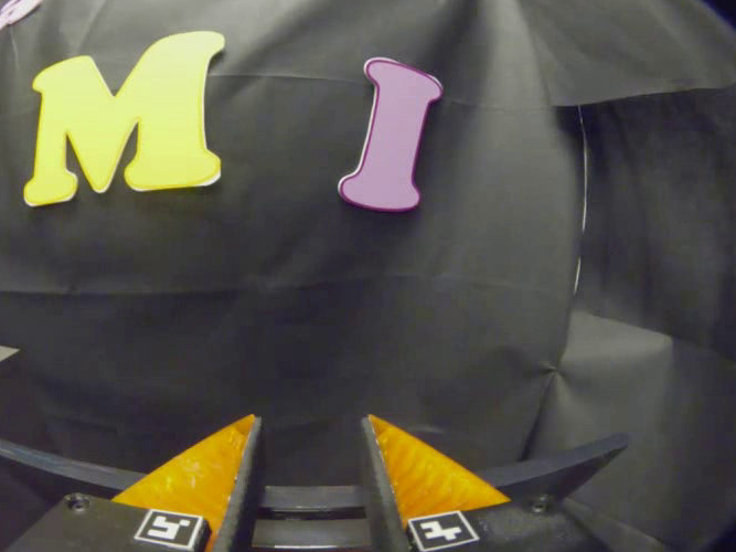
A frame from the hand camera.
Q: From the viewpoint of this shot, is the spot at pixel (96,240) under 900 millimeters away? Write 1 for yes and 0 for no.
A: 1
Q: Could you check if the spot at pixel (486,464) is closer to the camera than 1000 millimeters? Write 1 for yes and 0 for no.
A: 1
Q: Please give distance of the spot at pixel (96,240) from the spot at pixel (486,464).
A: 749 millimeters.
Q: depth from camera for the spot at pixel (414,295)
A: 465 millimeters.
